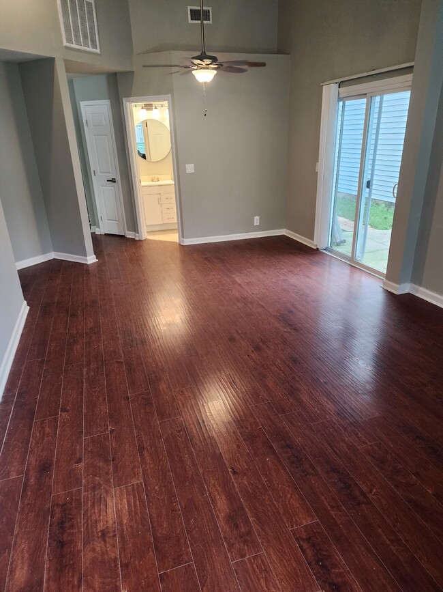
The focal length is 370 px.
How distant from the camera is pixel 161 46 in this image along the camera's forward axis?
545 centimetres

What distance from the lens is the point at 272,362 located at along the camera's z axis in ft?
9.61

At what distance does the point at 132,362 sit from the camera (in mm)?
2982

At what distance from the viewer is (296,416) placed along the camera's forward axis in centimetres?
235

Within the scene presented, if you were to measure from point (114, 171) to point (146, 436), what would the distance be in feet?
17.8

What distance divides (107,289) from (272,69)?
164 inches

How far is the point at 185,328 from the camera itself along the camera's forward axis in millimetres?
3510

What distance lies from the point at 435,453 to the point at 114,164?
20.3 ft

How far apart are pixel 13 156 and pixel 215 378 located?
14.1ft

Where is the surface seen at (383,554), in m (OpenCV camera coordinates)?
(0.68, 1.07, 1.56)

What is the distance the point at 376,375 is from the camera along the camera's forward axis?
273cm

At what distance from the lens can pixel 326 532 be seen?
166 centimetres

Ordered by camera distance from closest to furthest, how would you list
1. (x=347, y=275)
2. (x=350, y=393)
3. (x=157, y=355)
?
(x=350, y=393)
(x=157, y=355)
(x=347, y=275)

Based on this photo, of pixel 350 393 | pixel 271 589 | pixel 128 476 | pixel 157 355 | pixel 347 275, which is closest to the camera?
pixel 271 589

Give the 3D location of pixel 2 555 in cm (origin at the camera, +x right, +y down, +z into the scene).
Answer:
(-94, 111, 160)

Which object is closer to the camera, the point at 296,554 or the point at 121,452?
the point at 296,554

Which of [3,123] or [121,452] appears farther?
[3,123]

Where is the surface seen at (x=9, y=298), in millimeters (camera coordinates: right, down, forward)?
(-1882, 24, 3314)

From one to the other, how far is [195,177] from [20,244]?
277 centimetres

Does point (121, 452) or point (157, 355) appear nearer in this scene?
point (121, 452)

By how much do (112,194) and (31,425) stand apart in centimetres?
516

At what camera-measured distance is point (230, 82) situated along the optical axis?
5.61 m

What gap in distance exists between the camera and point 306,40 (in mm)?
5195
